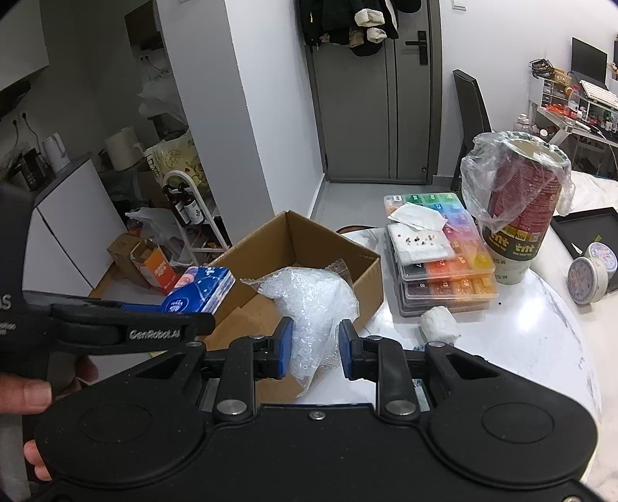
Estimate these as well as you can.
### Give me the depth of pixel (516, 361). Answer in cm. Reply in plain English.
It's 28.1 cm away.

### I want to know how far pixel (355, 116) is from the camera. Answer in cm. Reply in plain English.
Somewhere near 166.7 cm.

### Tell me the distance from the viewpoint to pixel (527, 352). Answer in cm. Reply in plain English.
Close to 28.6 cm.

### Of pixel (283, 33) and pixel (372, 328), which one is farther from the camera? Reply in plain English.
It's pixel (283, 33).

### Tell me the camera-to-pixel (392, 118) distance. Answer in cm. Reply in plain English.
Close to 161.7 cm.

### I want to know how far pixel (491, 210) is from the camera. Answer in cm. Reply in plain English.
The depth is 31.4 cm.

